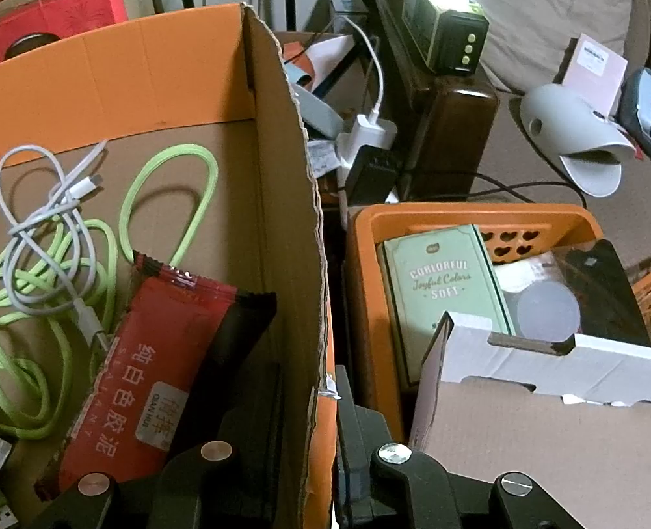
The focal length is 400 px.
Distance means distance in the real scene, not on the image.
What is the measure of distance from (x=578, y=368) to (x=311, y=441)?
204mm

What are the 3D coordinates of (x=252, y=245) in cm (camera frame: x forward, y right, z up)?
(21.3, -3.9, 1.0)

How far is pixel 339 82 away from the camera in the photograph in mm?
614

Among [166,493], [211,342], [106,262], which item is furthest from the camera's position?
[106,262]

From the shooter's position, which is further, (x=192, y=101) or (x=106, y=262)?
(x=192, y=101)

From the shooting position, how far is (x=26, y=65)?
0.199 meters

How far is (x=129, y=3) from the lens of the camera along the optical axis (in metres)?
0.555

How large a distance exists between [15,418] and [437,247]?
30.0 cm

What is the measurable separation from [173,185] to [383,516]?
228 millimetres

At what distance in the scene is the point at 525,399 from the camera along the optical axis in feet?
0.747

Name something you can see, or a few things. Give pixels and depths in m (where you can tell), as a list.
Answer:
- lit lamp (442, 15): 0.332 m
- white cable (52, 203)
- orange basket (475, 217): 0.324 m
- orange cardboard box (292, 230)
- red snack packet (149, 379): 0.123 m
- brown carton (572, 425): 0.217 m

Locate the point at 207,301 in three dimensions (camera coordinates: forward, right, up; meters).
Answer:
(0.151, -0.046, -0.014)

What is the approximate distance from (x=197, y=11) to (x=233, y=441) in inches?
9.75

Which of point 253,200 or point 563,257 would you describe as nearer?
point 253,200

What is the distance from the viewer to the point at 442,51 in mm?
363

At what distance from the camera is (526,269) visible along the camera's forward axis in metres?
0.346

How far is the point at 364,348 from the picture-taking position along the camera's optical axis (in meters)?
0.277

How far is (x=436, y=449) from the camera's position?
212mm
